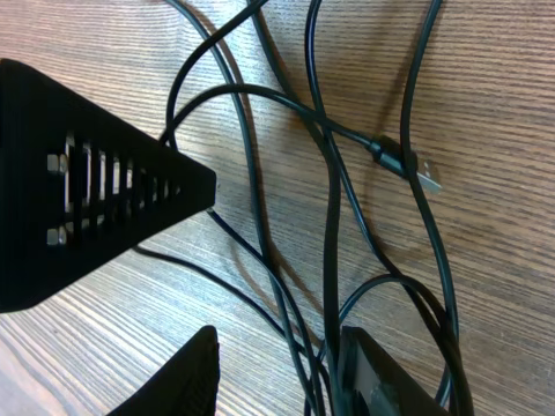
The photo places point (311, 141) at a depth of 180mm.
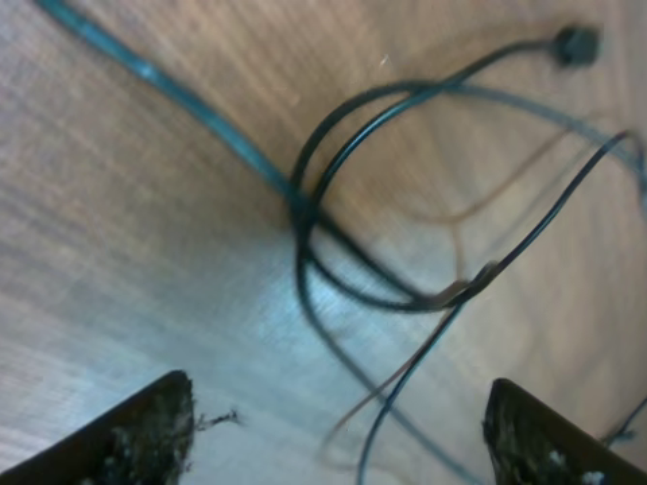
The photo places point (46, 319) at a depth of 135mm.
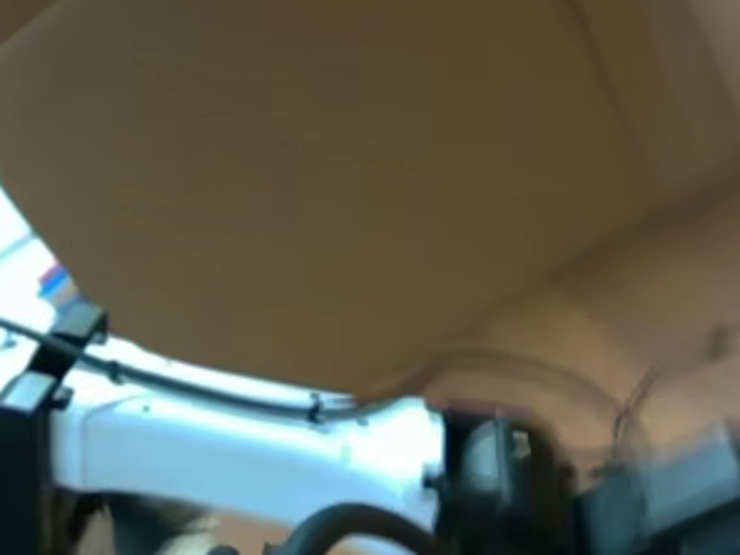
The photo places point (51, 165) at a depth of 922mm.
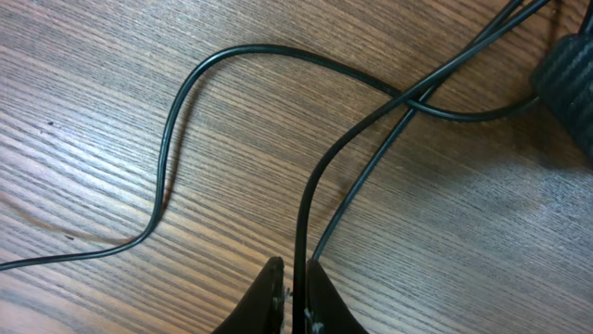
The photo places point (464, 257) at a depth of 153mm.
